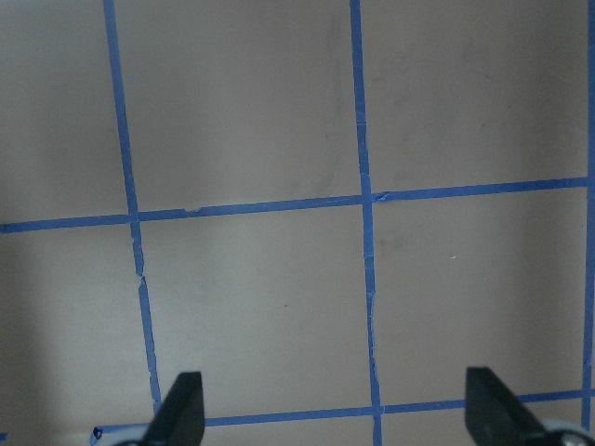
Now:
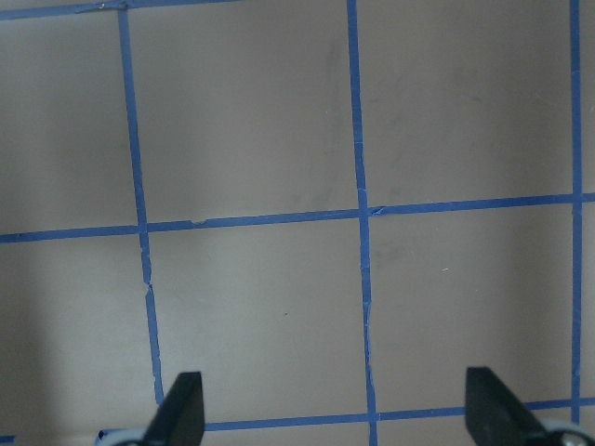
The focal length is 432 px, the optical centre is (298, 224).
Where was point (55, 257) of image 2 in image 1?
[42, 249]
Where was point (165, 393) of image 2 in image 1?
[162, 390]
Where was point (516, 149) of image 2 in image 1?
[528, 129]
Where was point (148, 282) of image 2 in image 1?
[140, 273]
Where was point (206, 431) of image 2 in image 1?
[206, 428]
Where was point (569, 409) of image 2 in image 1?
[580, 400]
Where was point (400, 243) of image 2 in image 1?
[405, 231]
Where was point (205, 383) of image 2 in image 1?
[204, 378]
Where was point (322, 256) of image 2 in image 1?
[323, 245]
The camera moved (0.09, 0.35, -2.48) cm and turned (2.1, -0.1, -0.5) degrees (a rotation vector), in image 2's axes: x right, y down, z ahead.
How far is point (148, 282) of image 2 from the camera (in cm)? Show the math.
Same point in image 1: (140, 273)
Lens distortion: small
With the camera's turn undone = (140, 273) rotated by (-2.1, 0.1, 0.5) degrees = (140, 288)
Shift in x = 140 - 148 = -8 px, too small to triangulate
Depth by eye ≈ 48.4 cm
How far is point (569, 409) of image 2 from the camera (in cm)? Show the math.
Same point in image 1: (580, 400)
Lens distortion: small
With the camera's turn undone = (580, 400) rotated by (-2.1, 0.1, 0.5) degrees = (584, 421)
Shift in x = 584 - 569 = 15 px
Pixels from centre = 584 - 298 = 286 px
Depth = (focal length · move right - pixels from centre · move ahead) / shift = (432 · 0.09 - 286 · (-2.48)) / 15 = (38.88 - (-709.28)) / 15 = 748.16 / 15 = 49.9 cm
